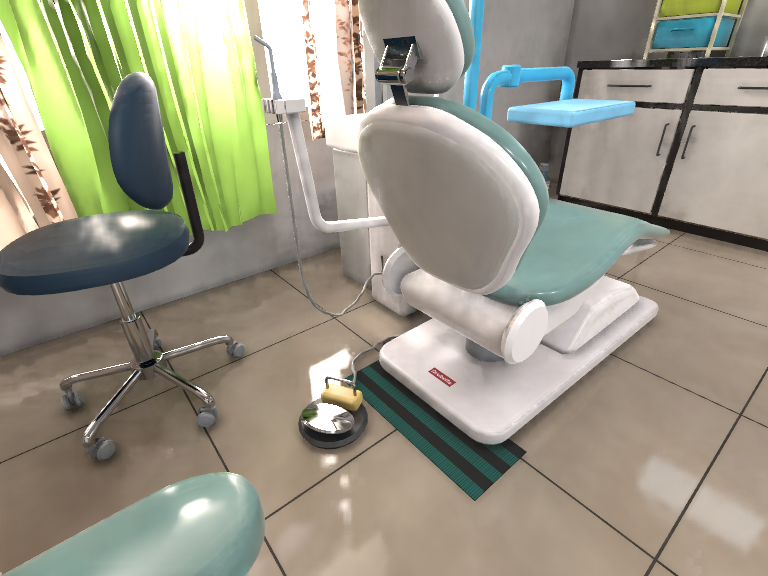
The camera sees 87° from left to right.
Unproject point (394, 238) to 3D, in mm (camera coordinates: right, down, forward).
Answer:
(39, -182, 1483)

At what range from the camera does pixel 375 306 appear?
5.635ft

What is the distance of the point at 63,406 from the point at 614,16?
3599mm

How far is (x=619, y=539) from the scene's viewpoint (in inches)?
33.95

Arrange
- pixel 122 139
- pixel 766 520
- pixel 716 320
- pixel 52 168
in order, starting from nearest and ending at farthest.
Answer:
1. pixel 122 139
2. pixel 766 520
3. pixel 52 168
4. pixel 716 320

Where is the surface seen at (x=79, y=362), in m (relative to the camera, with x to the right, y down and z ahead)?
(-1.085, 0.266, 1.434)

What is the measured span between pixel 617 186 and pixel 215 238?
2.341 meters

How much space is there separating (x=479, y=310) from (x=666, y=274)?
139.5cm

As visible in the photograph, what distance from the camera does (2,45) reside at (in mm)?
1071

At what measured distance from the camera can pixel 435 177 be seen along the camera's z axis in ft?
2.579

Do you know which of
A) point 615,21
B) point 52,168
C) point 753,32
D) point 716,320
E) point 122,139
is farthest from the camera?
point 615,21

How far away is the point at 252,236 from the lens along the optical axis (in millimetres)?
1930

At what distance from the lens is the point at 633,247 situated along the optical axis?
1329 millimetres

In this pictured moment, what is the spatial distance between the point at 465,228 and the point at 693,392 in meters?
0.987

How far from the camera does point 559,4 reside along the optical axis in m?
2.728

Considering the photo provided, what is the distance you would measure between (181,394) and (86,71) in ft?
3.485

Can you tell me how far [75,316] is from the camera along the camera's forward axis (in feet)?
5.190

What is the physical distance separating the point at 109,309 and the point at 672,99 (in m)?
2.915

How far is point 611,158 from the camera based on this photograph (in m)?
2.464

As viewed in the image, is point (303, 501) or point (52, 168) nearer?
point (303, 501)

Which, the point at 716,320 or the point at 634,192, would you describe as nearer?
the point at 716,320

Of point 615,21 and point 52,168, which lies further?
point 615,21

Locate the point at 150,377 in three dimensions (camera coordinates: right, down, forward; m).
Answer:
(-0.695, 0.266, 1.197)
